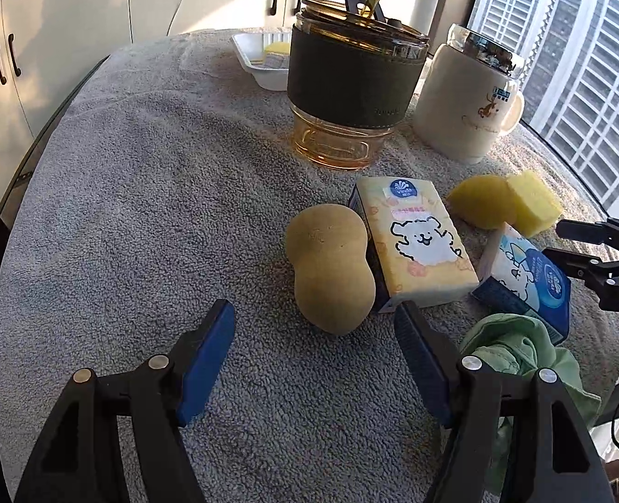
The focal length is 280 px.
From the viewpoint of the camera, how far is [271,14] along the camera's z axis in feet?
1.66

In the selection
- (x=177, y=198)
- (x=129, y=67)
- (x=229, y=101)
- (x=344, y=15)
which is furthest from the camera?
(x=129, y=67)

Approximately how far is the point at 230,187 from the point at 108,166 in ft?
0.35

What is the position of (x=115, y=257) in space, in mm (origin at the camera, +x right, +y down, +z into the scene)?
(-109, 5, 133)

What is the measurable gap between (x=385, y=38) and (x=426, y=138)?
145mm

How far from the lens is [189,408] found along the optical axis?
0.07m

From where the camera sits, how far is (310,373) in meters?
0.12

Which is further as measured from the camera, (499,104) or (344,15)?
(499,104)

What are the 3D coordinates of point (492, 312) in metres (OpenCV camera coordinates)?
(0.108, 0.038, 0.142)

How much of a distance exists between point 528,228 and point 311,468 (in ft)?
0.72

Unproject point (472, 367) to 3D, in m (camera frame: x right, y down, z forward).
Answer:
(0.048, 0.035, 0.069)

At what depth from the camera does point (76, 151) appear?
7.05 inches

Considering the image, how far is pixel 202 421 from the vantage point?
97 millimetres

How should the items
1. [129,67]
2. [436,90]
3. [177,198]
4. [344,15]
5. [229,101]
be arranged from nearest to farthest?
1. [344,15]
2. [177,198]
3. [436,90]
4. [229,101]
5. [129,67]

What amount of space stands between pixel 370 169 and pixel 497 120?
0.13 m

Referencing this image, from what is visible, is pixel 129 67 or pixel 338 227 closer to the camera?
pixel 338 227

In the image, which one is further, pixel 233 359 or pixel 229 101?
pixel 229 101

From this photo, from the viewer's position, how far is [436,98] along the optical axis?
209mm

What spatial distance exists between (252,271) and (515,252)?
0.500 feet

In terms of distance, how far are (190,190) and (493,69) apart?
25.1cm

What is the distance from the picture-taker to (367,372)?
120 mm

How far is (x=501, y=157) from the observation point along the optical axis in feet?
0.85

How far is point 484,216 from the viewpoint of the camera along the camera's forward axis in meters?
0.17
